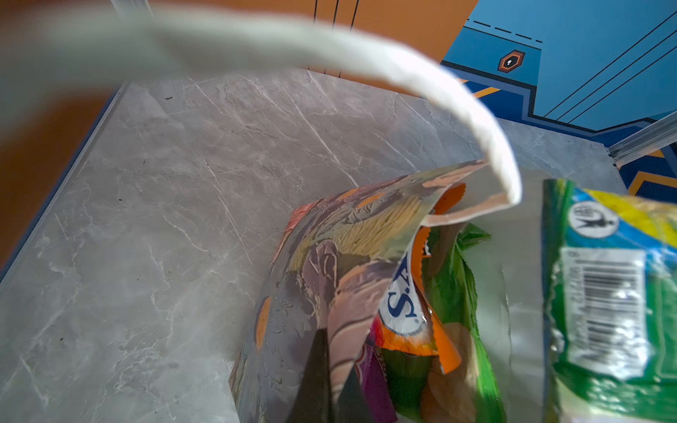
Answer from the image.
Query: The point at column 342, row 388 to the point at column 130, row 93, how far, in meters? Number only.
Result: 0.556
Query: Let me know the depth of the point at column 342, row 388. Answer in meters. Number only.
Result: 0.065
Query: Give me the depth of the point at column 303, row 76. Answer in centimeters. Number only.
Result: 51.8
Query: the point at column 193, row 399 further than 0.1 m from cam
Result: Yep
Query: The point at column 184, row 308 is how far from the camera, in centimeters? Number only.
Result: 30.9
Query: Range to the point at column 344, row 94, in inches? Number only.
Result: 20.6
